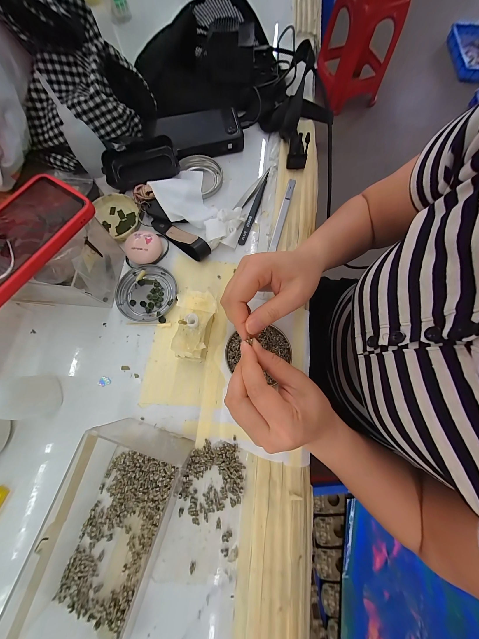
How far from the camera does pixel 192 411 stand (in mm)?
248

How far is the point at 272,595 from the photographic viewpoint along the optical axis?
201mm

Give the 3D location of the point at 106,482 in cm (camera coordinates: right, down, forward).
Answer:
(-14.5, 17.7, 22.6)

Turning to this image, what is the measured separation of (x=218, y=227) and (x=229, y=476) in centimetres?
30.8

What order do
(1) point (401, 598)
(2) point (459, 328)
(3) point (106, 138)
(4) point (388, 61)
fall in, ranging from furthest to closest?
(4) point (388, 61) → (1) point (401, 598) → (3) point (106, 138) → (2) point (459, 328)

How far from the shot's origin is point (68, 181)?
0.320m

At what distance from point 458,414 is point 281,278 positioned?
0.167 meters

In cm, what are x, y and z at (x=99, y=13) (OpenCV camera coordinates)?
(-29.9, -65.2, 44.4)

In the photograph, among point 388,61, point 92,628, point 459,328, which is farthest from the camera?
point 388,61

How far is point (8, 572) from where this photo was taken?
0.683ft

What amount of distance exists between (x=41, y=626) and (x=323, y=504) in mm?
466

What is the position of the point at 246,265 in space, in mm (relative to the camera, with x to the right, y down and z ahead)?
(7, -50, 193)

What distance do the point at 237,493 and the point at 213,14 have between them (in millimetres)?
717

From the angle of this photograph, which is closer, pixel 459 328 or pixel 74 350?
pixel 459 328

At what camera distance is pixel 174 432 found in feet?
0.788

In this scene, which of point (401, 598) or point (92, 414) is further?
point (401, 598)

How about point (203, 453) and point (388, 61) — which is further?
point (388, 61)

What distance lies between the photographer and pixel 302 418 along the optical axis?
0.545ft

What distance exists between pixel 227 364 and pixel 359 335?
0.515 ft

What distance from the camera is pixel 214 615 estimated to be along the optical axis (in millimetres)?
200

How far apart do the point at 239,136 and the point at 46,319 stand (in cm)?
39.3

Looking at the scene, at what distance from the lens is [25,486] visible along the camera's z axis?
0.229 m

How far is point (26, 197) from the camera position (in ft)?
0.740
